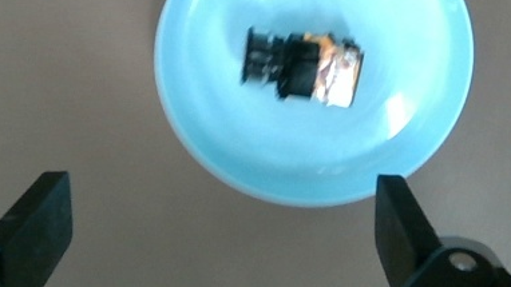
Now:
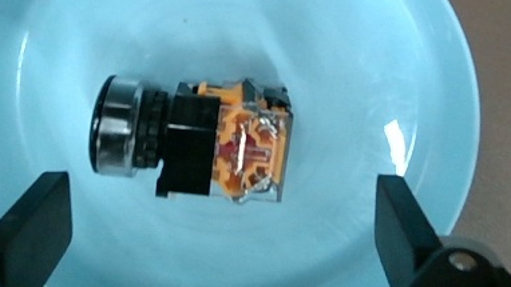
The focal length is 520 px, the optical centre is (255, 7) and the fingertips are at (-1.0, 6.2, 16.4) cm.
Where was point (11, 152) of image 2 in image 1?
[180, 72]
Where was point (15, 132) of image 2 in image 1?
[183, 58]
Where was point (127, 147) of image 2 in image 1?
[265, 69]
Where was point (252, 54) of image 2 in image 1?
[334, 17]
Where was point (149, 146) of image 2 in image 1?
[277, 69]
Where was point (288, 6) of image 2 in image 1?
out of view
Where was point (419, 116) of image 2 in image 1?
[436, 59]
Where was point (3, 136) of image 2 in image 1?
[176, 61]
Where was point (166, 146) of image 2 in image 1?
[287, 69]
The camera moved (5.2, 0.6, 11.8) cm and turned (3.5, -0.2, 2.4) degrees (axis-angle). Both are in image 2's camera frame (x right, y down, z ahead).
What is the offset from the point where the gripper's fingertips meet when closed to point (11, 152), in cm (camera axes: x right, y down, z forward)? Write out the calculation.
Same point in image 1: (180, 72)
Lens distortion: small
Corrected for the turn = (180, 72) rotated by (-3.5, 0.2, -2.4) degrees = (185, 108)
Shift in x = 185 - 11 = 174 px
Pixels from centre = 185 - 255 = -70 px
Depth = (focal length * move right - pixels from centre * move ahead) / shift = (520 * 5.2 - (-70) * 11.8) / 174 = (2704 - (-826)) / 174 = 3530 / 174 = 20.3 cm
Right of the camera ~ -9.6 cm
Down from the camera ~ 5.8 cm
Offset = (right, down, depth) - fingertips = (-9.6, 5.8, 20.3) - (-1.0, 6.2, 16.4) = (-8.6, -0.4, 3.9) cm
Is that point where the fingertips would close? no
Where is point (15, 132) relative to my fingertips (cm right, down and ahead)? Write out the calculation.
Same point in image 1: (183, 58)
Lens distortion: small
Corrected for the turn = (183, 58) rotated by (-3.5, 0.2, -2.4) degrees = (187, 93)
Shift in x = 187 - 15 = 172 px
Pixels from centre = 187 - 255 = -68 px
Depth = (focal length * move right - pixels from centre * move ahead) / shift = (520 * 5.2 - (-68) * 11.8) / 172 = (2704 - (-802.4)) / 172 = 3506.4 / 172 = 20.4 cm
Right of the camera ~ -9.5 cm
Down from the camera ~ 5.0 cm
Offset = (right, down, depth) - fingertips = (-9.5, 5.0, 20.4) - (-1.0, 6.2, 16.4) = (-8.5, -1.2, 4.0) cm
Is that point where the fingertips would close? no
